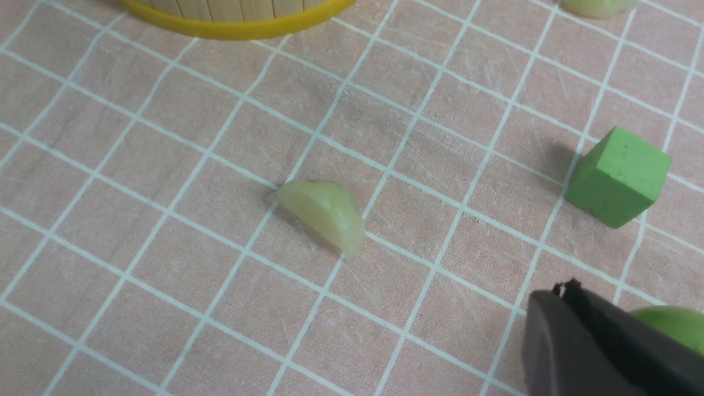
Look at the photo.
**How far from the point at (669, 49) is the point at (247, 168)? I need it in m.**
0.296 metres

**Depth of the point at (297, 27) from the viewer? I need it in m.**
0.325 metres

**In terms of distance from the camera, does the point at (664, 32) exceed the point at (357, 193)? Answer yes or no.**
Yes

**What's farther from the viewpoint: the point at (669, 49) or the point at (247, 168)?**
The point at (669, 49)

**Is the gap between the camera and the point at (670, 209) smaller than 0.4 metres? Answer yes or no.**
Yes

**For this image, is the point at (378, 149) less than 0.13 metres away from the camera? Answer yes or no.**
No

